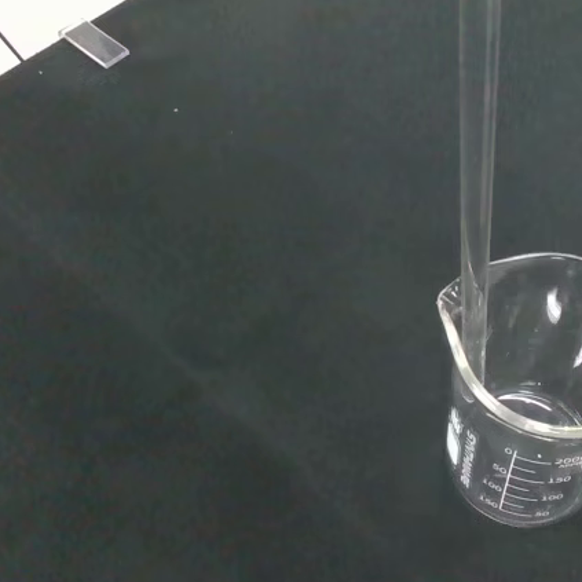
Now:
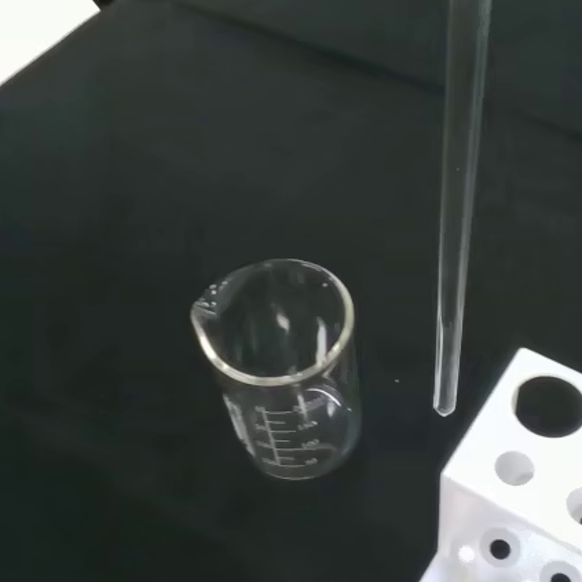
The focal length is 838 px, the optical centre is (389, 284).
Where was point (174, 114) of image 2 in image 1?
[391, 20]
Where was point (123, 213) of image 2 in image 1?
[322, 135]
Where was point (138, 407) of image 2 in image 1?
[322, 385]
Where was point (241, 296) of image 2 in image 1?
[498, 290]
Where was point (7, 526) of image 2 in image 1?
[157, 506]
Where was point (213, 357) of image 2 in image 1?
[469, 377]
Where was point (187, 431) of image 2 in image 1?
[379, 428]
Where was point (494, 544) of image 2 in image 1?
out of view
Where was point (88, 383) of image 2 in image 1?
[266, 341]
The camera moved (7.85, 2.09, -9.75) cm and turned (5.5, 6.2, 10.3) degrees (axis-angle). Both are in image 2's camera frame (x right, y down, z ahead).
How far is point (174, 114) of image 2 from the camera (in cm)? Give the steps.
Same point in image 1: (391, 20)
Lens distortion: small
Corrected for the turn = (391, 20) rotated by (-5.5, -6.2, -10.3) degrees = (262, 116)
Shift in x = 262 − 174 = 88 px
Pixels from centre = 262 − 389 = -127 px
Depth = (focal length × move right − pixels from centre × move ahead) / shift = (838 × 7.85 − (-127) × (-9.75)) / 88 = (6578.3 − 1238.25) / 88 = 5340.05 / 88 = 60.7 cm
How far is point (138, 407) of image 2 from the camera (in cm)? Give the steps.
Same point in image 1: (322, 385)
Lens distortion: small
Corrected for the turn = (322, 385) rotated by (-5.5, -6.2, -10.3) degrees = (255, 488)
Shift in x = 255 − 138 = 117 px
Pixels from centre = 255 − 389 = -134 px
Depth = (focal length × move right − pixels from centre × move ahead) / shift = (838 × 7.85 − (-134) × (-9.75)) / 117 = (6578.3 − 1306.5) / 117 = 5271.8 / 117 = 45.1 cm
